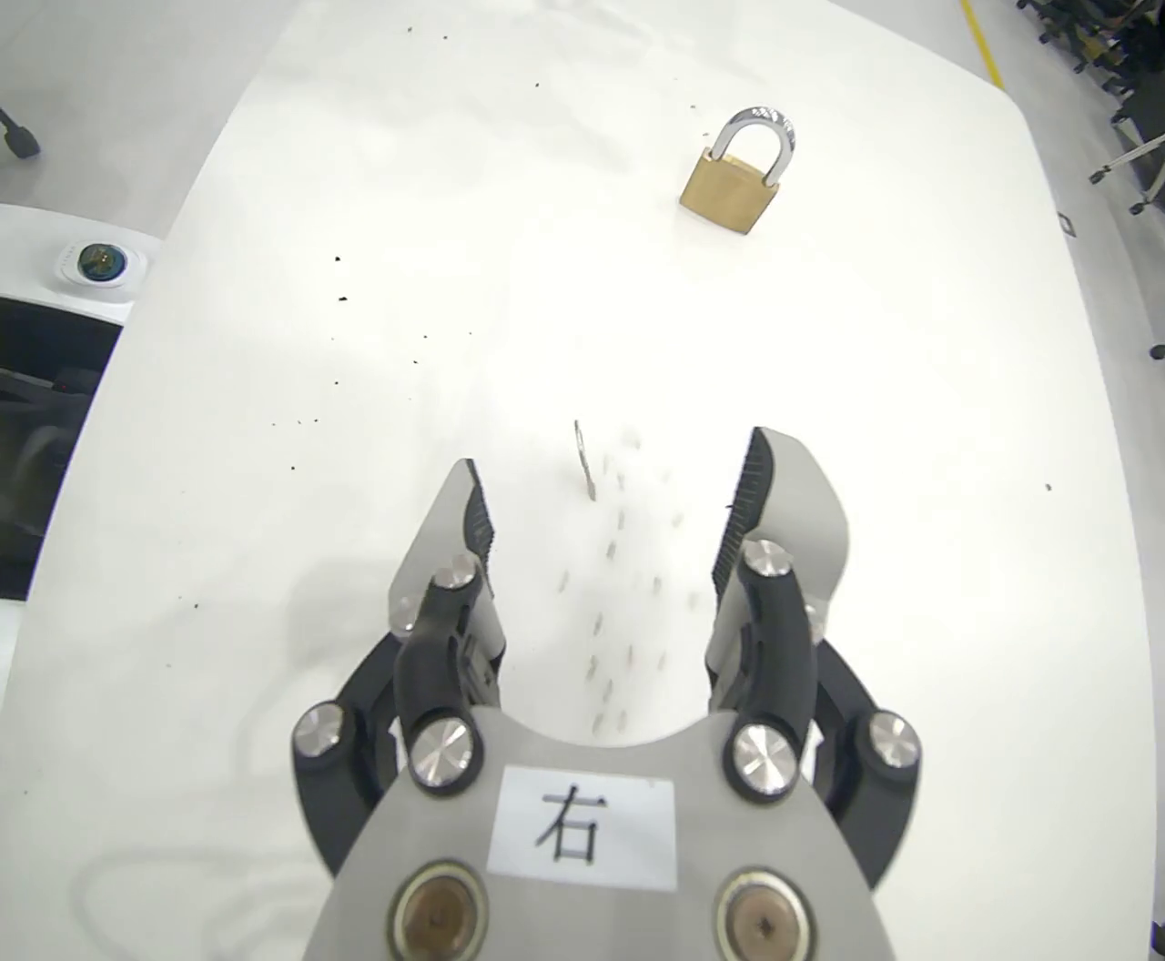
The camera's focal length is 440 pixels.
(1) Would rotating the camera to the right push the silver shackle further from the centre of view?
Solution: no
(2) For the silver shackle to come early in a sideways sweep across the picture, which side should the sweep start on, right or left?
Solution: right
